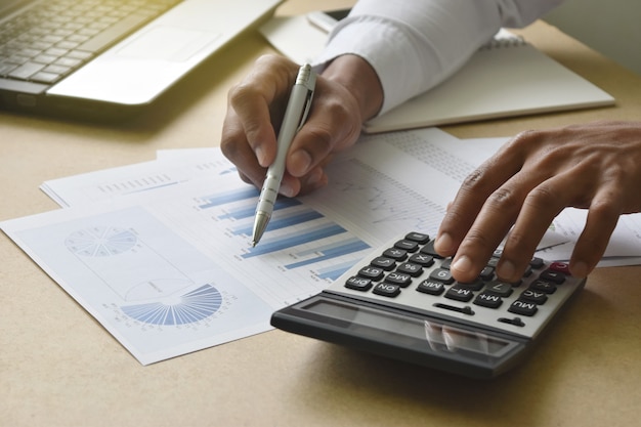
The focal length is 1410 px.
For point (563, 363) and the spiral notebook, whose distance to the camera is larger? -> the spiral notebook
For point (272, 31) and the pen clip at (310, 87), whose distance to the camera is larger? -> point (272, 31)
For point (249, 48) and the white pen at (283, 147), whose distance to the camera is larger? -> point (249, 48)
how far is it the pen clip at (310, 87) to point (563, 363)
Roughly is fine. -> approximately 12 in
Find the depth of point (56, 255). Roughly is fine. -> approximately 34 in
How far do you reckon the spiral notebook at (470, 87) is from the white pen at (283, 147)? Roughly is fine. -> approximately 9 in
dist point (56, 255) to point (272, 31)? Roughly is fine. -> approximately 18 in
